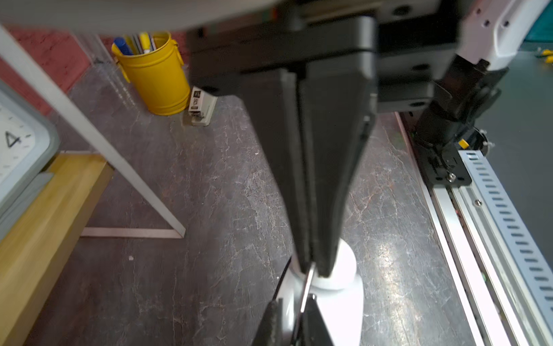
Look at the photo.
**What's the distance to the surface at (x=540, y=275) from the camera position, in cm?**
26.7 cm

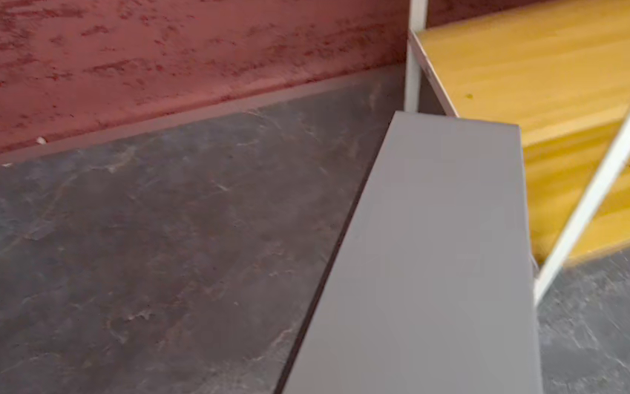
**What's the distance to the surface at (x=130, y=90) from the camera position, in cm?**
58.3 cm

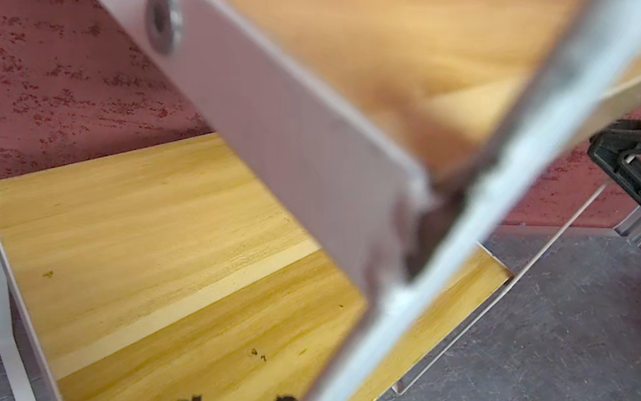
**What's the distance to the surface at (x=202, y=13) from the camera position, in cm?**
5.8 cm

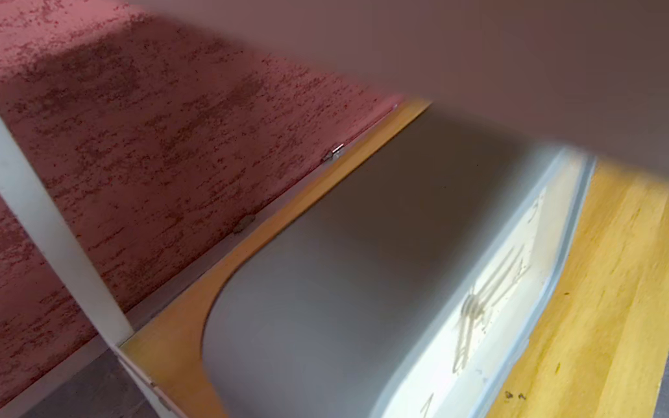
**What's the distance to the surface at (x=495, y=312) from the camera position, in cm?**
16.2 cm

